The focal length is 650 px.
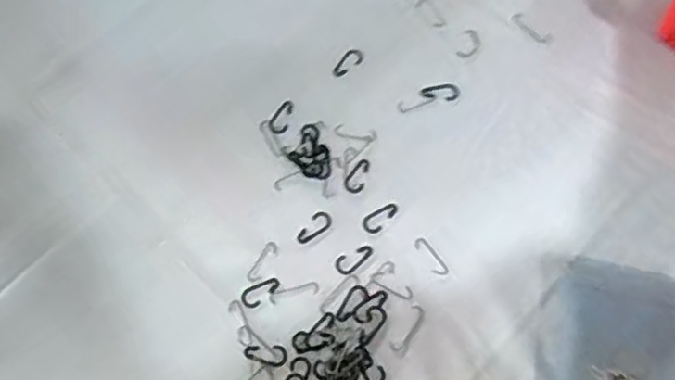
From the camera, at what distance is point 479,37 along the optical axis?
68.8 centimetres

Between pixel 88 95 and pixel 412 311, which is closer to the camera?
pixel 412 311

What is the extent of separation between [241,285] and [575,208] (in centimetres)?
32.1

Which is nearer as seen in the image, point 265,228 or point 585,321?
point 585,321

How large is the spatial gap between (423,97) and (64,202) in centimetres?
36.5

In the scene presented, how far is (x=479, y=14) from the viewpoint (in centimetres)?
69.8

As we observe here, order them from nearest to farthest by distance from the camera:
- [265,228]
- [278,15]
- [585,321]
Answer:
[585,321] < [265,228] < [278,15]

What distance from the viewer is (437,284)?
0.59 meters

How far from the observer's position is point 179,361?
56.5 cm

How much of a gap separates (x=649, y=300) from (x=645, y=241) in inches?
2.74

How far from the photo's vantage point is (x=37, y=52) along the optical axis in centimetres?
68.8

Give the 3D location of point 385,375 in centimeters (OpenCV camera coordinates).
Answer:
(4.1, 16.0, 56.3)

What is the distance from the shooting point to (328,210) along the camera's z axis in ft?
2.03

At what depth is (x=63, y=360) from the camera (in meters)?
0.56

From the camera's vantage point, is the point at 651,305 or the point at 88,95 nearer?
the point at 651,305

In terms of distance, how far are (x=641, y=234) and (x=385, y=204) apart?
24.1 centimetres

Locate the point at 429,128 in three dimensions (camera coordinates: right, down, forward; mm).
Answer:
(92, -61, 650)

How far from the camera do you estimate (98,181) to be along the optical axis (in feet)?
2.07

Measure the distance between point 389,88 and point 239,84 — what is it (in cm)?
15.4

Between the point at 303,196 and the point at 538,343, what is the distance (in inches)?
9.82

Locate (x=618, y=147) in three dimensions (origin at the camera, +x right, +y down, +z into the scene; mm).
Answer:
(277, -41, 642)

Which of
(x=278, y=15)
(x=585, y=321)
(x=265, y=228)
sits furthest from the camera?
(x=278, y=15)

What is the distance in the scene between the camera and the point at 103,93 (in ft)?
2.21
